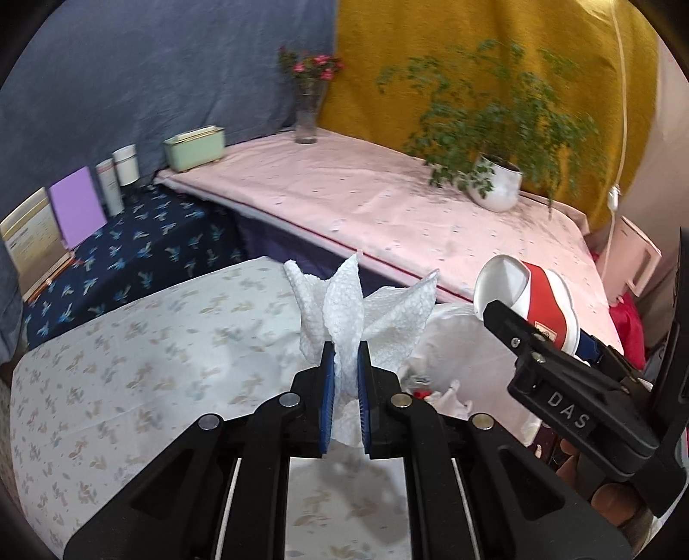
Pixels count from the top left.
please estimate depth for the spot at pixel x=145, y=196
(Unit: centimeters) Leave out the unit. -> 71.6
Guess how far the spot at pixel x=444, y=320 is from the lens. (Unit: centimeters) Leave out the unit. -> 39.6
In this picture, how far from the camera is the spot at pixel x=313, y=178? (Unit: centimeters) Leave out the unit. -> 68.0
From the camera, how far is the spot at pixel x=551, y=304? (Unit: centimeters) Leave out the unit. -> 13.7
